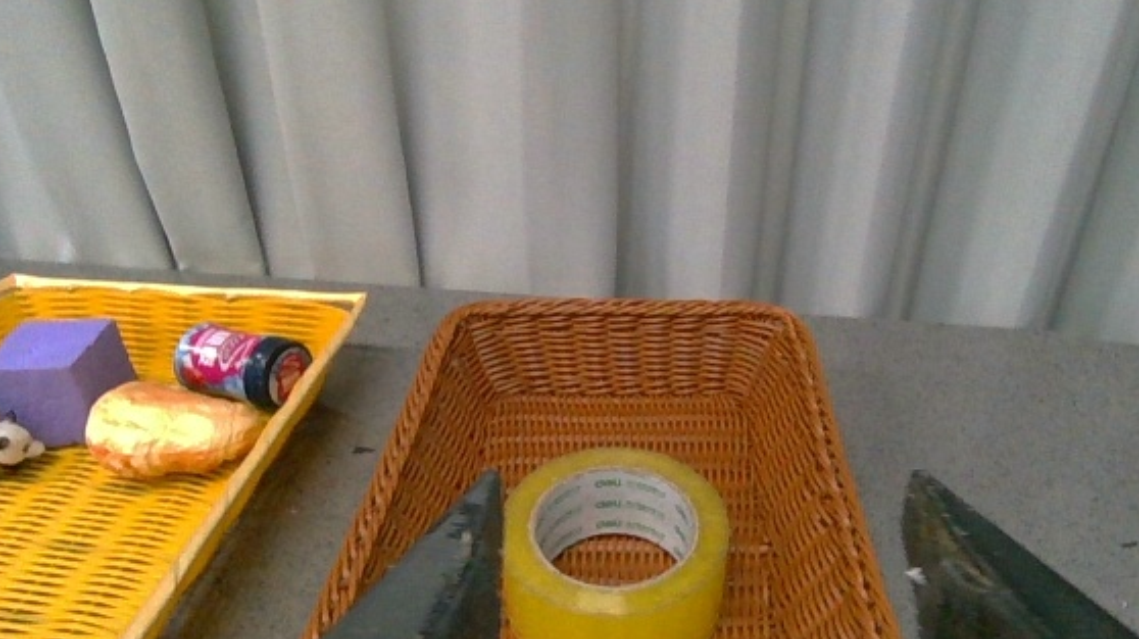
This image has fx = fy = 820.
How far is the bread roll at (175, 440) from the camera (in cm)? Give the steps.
True size ~ 5.0 cm
Edge pixels: (175, 388), (175, 470)
Size in pixels = 470 - 388 = 82 px
Depth = focal length * true size / size in pixels = 820 * 5.0 / 82 = 50.0 cm
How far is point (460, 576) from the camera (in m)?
0.08
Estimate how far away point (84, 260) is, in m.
0.74
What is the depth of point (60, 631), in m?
0.40
